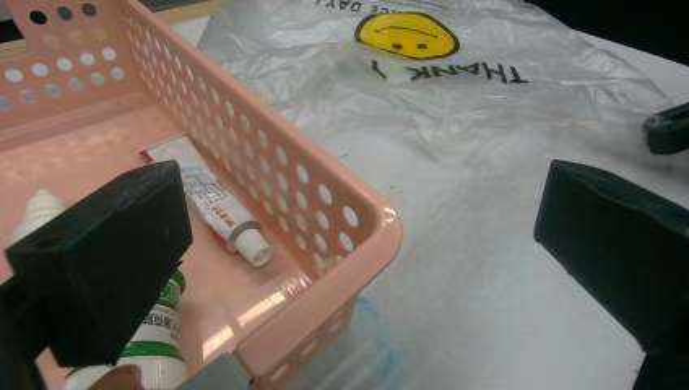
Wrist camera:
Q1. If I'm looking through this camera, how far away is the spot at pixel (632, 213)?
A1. Approx. 0.060 m.

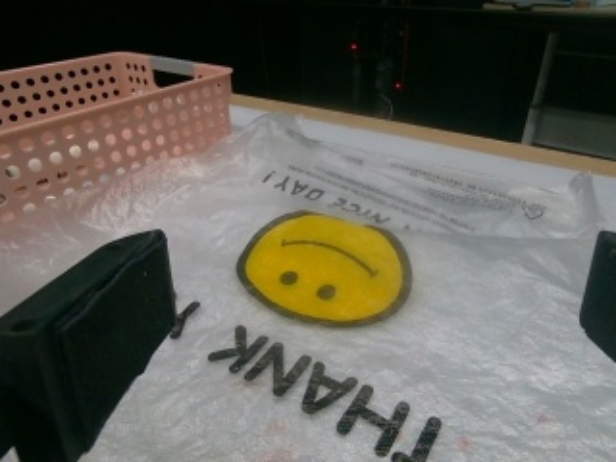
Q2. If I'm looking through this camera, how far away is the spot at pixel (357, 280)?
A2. Approx. 0.260 m.

